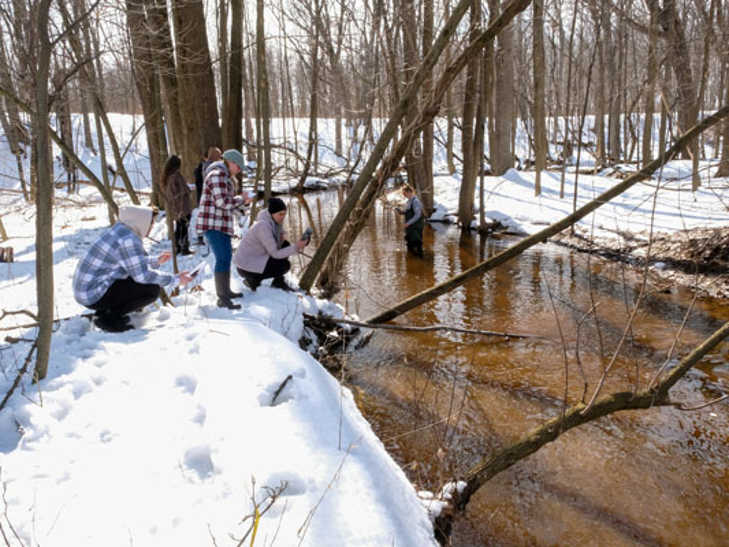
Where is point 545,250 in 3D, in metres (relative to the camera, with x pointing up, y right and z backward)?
(0.49, 3.93, -10.63)

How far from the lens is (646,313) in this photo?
22.2ft

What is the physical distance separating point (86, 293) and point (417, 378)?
3.17 meters

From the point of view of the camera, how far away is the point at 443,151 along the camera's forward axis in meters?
34.3

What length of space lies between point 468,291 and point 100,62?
9.05m

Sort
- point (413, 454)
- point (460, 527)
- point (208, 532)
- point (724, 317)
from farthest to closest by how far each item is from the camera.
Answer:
point (724, 317) > point (413, 454) > point (460, 527) > point (208, 532)

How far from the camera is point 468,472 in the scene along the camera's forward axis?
305cm

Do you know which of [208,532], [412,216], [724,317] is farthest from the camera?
[412,216]

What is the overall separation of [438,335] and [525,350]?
1076 mm

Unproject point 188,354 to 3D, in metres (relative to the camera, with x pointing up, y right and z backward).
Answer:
(-0.58, -1.27, -3.49)

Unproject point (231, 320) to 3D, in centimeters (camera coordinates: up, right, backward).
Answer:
(-41, -114, -418)

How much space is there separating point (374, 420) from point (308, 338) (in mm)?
1449

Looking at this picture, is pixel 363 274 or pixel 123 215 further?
pixel 363 274

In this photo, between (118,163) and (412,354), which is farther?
(118,163)

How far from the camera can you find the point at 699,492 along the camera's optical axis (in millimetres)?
3388

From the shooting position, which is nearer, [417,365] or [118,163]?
[417,365]

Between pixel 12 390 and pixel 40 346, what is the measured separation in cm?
27

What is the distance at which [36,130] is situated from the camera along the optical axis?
8.81 feet

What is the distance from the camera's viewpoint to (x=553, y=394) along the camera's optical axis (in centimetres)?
471

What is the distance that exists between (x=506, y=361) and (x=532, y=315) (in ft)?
5.54

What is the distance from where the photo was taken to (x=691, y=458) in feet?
12.3

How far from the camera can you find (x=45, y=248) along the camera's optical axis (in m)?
2.72

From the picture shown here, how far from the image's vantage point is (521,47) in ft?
76.9
